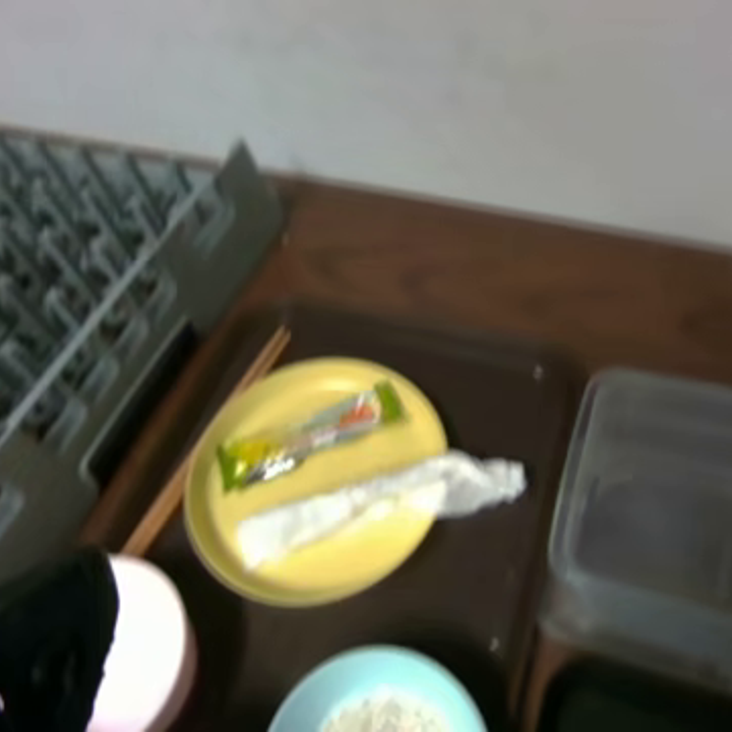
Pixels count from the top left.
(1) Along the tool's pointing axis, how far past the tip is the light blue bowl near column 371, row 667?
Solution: 20.1 cm
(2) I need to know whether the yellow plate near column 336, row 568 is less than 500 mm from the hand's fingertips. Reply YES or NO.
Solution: YES
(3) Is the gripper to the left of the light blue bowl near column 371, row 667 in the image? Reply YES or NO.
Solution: NO
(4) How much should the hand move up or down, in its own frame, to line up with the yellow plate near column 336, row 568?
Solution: 23.3 cm down
